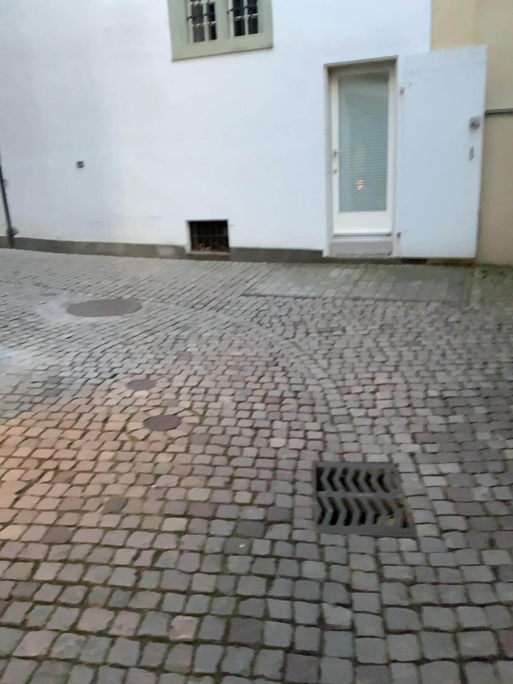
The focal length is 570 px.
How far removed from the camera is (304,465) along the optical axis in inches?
107

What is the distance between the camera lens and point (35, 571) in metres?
2.01

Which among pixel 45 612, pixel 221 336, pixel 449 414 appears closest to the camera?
pixel 45 612

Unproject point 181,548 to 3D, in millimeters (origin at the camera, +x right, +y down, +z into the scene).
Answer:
(-275, 797, 2113)

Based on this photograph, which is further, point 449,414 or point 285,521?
point 449,414

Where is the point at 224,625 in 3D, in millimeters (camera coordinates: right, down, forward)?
(-96, 898, 1746)

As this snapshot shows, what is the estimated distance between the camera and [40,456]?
110 inches

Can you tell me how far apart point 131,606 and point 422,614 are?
93cm

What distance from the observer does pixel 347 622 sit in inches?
69.3

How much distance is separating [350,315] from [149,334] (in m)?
1.65

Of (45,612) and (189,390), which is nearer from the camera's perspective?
(45,612)

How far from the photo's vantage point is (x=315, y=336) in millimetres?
4355

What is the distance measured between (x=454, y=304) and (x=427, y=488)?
99.3 inches

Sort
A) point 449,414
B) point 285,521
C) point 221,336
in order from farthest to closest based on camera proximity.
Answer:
1. point 221,336
2. point 449,414
3. point 285,521

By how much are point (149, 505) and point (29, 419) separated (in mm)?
1190

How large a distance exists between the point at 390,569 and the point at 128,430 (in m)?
1.59

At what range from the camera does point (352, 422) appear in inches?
123

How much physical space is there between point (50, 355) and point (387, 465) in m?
2.74

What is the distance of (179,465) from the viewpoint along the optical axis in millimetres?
2701

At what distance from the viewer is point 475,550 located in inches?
81.6

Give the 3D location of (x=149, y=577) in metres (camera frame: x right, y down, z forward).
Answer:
(-0.37, 0.85, 1.97)

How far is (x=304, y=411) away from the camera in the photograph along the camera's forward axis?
325cm
